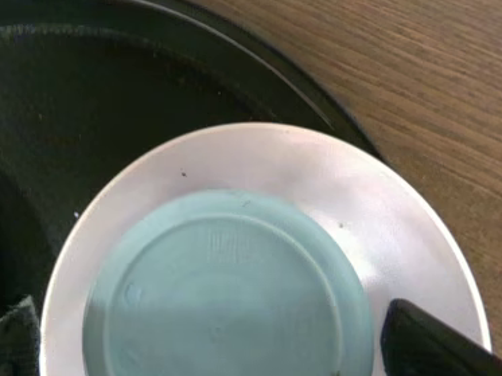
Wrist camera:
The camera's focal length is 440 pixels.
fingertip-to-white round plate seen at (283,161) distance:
60 mm
